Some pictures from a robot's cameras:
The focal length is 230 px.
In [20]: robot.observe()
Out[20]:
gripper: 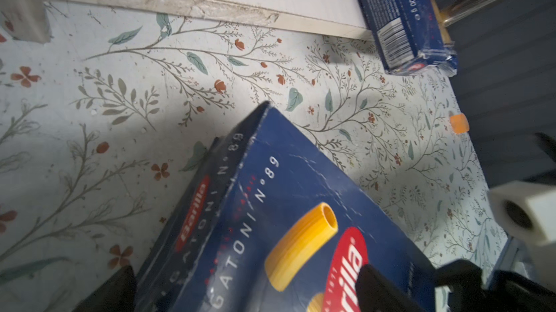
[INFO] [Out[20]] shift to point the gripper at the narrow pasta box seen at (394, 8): 0.14 meters right, then 0.10 meters up
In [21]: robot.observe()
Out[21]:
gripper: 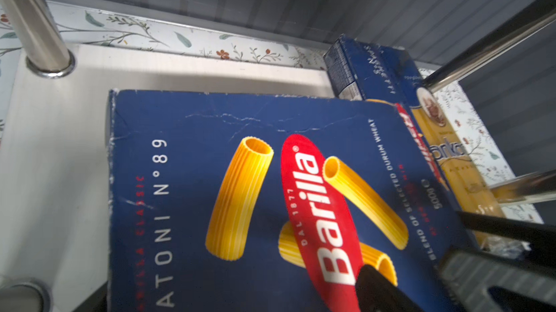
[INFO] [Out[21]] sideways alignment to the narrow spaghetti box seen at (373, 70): 0.14 meters right
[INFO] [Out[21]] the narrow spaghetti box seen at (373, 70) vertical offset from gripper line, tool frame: 0.05 meters up
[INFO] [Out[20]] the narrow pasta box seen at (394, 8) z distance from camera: 0.21 meters
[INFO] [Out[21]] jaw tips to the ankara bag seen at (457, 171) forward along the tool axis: 0.15 meters
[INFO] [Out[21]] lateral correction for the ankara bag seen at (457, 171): right
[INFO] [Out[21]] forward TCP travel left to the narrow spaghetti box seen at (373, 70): 0.20 meters
